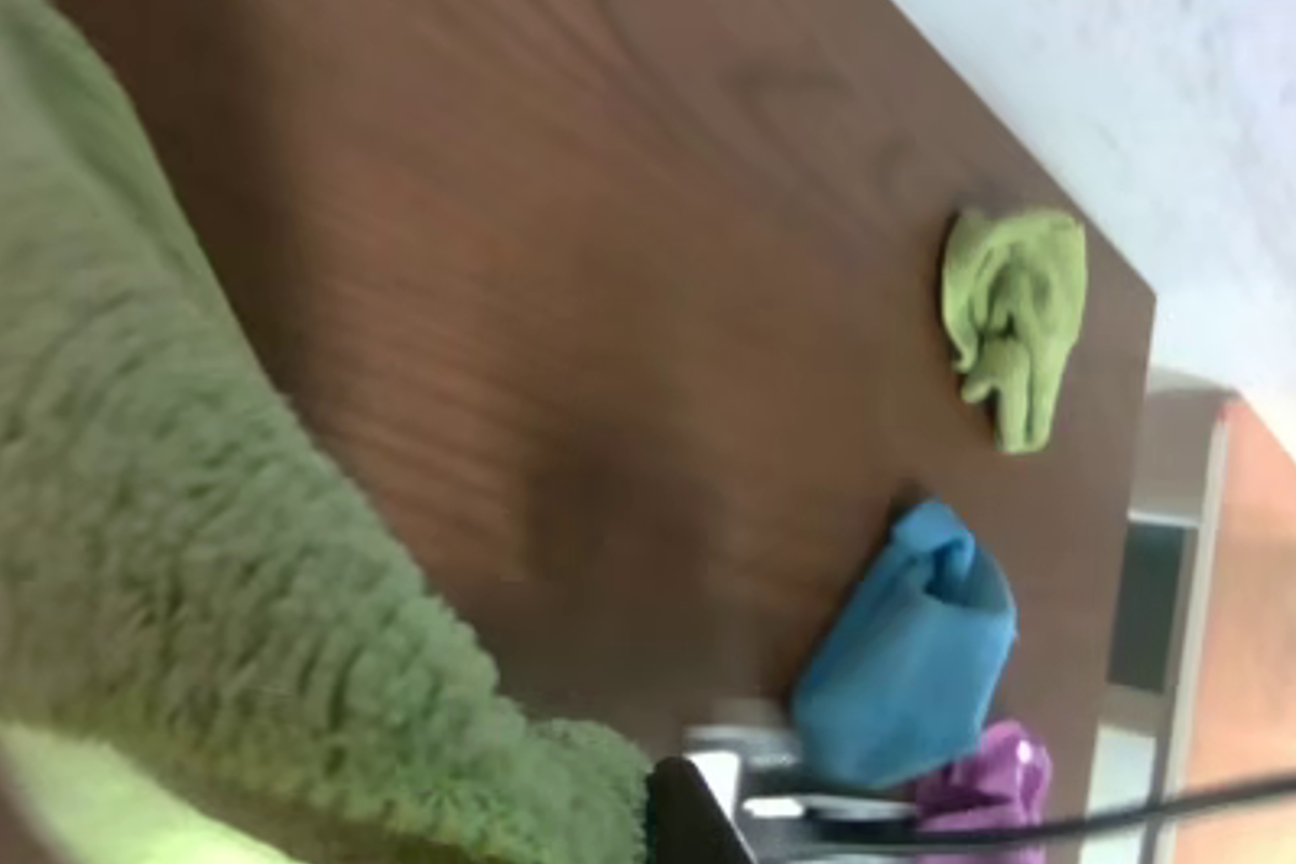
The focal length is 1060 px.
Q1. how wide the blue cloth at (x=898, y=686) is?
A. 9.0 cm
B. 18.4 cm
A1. A

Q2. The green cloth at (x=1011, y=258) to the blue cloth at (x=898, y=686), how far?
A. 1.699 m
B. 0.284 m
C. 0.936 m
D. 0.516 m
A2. B

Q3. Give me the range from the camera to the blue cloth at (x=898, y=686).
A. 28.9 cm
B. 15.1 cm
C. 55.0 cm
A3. C

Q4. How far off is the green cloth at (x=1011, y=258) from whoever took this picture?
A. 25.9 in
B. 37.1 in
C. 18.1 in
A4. A

